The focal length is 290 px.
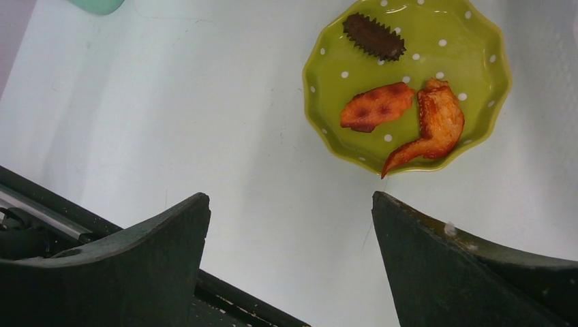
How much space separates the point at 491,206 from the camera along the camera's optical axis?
0.271 meters

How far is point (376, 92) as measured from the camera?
0.953ft

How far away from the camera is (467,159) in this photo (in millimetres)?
282

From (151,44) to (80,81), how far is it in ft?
0.477

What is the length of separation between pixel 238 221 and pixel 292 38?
232mm

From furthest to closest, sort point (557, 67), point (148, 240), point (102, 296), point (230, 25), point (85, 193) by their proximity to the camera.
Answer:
point (85, 193) > point (230, 25) > point (557, 67) > point (148, 240) > point (102, 296)

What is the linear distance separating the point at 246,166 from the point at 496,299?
0.311 m

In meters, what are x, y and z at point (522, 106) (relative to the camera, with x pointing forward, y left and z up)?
(0.272, -0.217, 0.055)

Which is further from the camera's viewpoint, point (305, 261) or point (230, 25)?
point (230, 25)

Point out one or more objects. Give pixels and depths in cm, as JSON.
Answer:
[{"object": "chicken wing", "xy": [436, 122], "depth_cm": 26.9}, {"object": "green dotted plate", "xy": [477, 41], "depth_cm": 28.0}]

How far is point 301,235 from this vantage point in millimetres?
324

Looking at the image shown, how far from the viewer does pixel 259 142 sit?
35.4cm

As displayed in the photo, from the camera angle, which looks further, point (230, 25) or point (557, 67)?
point (230, 25)

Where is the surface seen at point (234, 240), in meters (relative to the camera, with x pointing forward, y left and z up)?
(0.348, 0.068, -0.090)

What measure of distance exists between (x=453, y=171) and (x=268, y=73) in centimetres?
23.4

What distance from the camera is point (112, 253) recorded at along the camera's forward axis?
0.239 ft

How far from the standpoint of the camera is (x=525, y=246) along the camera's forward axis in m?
0.259

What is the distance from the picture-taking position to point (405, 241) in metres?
0.107
